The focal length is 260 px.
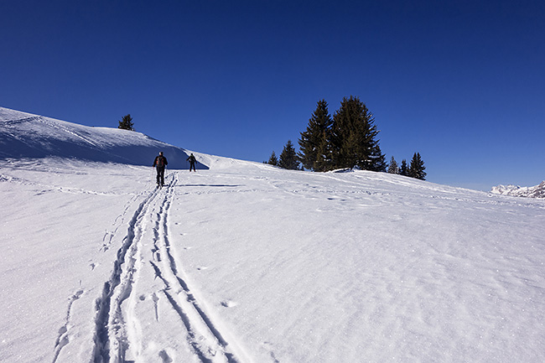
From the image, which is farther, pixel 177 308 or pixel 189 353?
pixel 177 308

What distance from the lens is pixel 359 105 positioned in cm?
3397

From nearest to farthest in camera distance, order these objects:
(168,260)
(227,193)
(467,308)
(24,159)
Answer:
(467,308)
(168,260)
(227,193)
(24,159)

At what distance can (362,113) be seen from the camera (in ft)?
104

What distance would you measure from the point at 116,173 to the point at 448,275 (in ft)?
71.0

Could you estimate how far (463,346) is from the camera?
2.17m

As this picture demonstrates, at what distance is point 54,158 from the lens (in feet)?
73.3

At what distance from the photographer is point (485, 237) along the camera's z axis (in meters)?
4.71

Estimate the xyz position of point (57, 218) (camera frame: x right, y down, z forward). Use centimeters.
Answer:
(-603, 103, 727)

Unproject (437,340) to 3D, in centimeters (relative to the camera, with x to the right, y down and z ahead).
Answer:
(142, 138, 224)

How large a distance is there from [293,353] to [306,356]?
0.11 metres

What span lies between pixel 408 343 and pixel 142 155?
132ft

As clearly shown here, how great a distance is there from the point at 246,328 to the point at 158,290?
1.41 metres

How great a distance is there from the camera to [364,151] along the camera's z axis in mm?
30438

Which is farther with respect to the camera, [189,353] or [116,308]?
[116,308]

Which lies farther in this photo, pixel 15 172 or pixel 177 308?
pixel 15 172

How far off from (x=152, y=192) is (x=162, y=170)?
6.28ft

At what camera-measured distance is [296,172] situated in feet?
89.1

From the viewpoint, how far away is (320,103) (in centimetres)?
3484

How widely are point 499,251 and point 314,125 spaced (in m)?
32.6

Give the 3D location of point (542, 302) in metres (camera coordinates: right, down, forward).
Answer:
(2.82, 1.26, 2.71)

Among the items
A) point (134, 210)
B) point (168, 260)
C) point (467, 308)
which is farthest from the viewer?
point (134, 210)

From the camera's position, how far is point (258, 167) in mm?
30297
